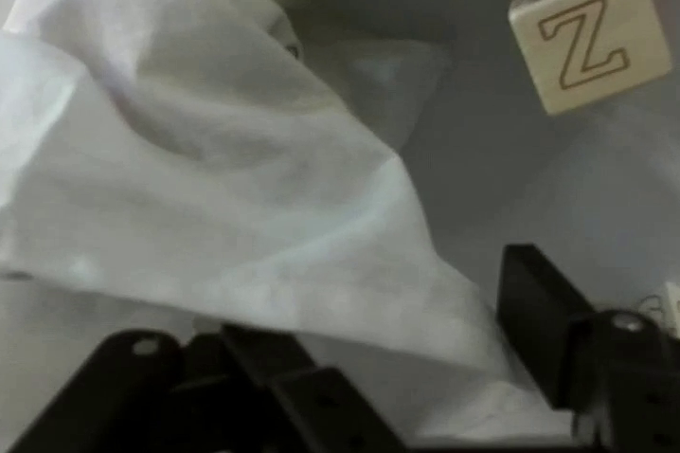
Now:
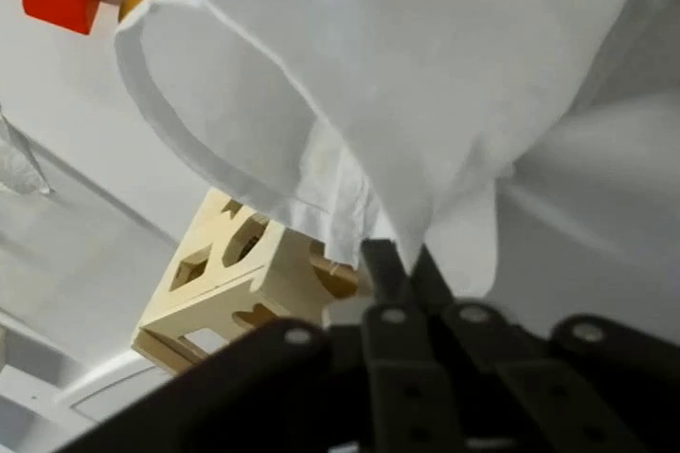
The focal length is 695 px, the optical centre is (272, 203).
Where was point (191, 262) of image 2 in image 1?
out of view
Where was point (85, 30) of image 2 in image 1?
out of view
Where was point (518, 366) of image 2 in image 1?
on the gripper
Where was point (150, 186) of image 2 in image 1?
out of view
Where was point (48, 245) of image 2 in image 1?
out of view
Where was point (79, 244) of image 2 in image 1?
out of view
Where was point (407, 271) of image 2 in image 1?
on the gripper
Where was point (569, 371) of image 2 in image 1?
on the gripper
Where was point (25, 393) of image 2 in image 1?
out of view
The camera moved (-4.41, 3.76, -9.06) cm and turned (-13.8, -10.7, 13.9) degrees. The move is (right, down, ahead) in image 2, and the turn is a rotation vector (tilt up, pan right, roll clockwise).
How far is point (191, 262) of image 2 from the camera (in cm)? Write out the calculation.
In image 1: out of view, so can't triangulate
Depth ≈ 44.5 cm
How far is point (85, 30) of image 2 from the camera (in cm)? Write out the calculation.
In image 1: out of view, so can't triangulate
Depth ≈ 39.4 cm
